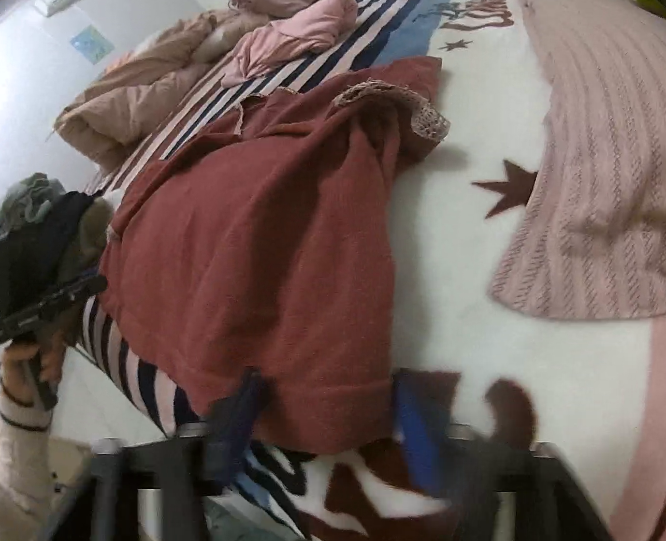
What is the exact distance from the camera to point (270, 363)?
0.385 ft

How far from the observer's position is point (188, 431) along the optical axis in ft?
0.23

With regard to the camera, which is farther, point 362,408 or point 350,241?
point 350,241

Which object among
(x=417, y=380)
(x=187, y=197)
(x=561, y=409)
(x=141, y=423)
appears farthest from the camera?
(x=141, y=423)

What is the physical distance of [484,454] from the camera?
6.0cm

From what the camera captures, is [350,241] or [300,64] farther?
[300,64]

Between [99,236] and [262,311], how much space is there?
439 millimetres

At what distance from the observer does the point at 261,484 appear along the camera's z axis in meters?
0.12

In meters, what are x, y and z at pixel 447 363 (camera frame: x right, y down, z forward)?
(0.047, 0.037, 0.110)

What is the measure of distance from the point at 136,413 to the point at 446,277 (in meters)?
1.38

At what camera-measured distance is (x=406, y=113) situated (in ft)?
0.49

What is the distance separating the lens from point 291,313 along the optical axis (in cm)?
12.1

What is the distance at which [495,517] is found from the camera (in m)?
0.04

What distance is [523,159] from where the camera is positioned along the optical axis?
0.450 ft

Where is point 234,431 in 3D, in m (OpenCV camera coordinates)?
(-0.028, 0.045, 0.072)

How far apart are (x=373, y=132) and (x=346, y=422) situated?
0.469 ft

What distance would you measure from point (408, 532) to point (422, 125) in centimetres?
19.6

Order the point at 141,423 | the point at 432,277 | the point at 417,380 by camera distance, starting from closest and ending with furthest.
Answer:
the point at 417,380 < the point at 432,277 < the point at 141,423

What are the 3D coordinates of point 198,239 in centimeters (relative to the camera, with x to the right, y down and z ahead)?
(-7.7, -1.9, 16.0)

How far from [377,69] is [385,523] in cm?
34.0

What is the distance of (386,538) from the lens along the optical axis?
8.4cm

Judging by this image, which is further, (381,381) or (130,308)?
(130,308)

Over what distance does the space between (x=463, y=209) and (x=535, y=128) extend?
88 mm
